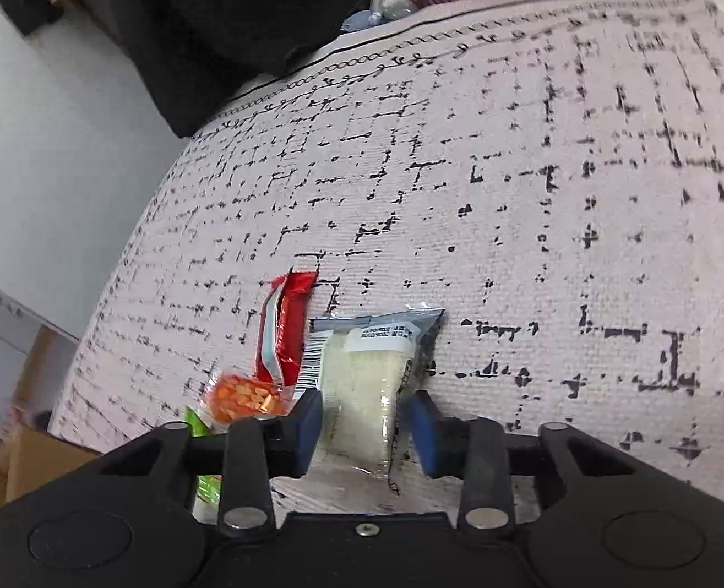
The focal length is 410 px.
Operator: How far from the camera would you say the white packet @ (364,385) is, in inches?
Robot: Looks like 5.3 inches.
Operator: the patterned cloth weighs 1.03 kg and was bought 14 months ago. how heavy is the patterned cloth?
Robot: 1.03 kg
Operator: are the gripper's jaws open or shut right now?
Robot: they're open
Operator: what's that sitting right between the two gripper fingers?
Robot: it's a small clear-wrapped packet with something pale inside and a barcode on its side.
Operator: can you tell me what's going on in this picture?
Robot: a black gripper is reaching toward a few small snack-like packets lying on a pale cloth with dark broken-line markings.
